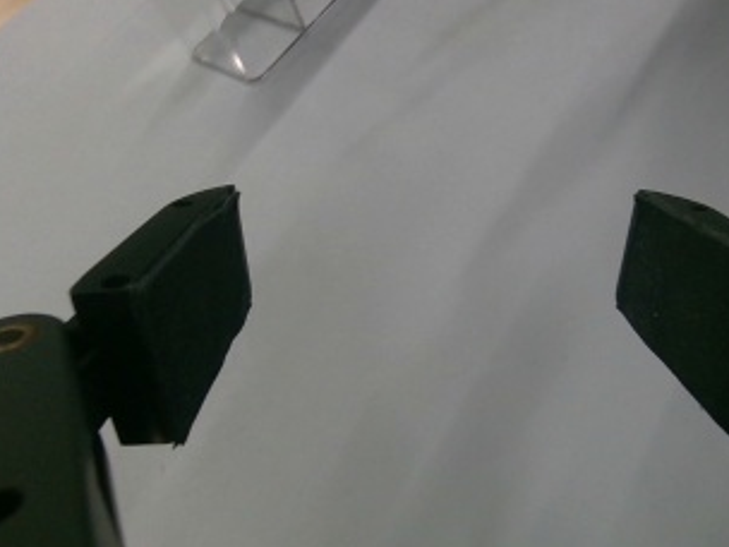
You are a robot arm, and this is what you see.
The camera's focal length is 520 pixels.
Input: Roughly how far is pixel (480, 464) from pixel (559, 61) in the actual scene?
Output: Close to 0.181 m.
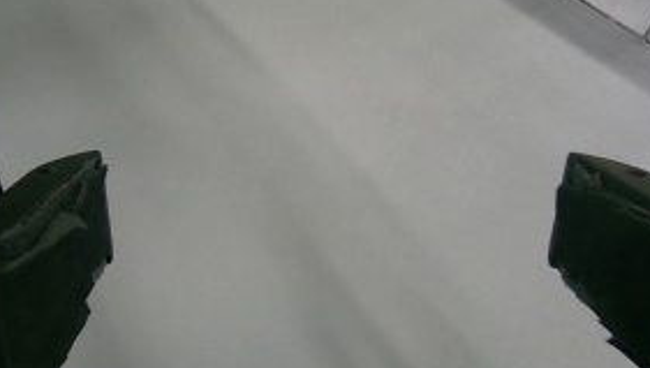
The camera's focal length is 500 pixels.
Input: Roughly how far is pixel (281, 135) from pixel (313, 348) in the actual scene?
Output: Close to 0.091 m.
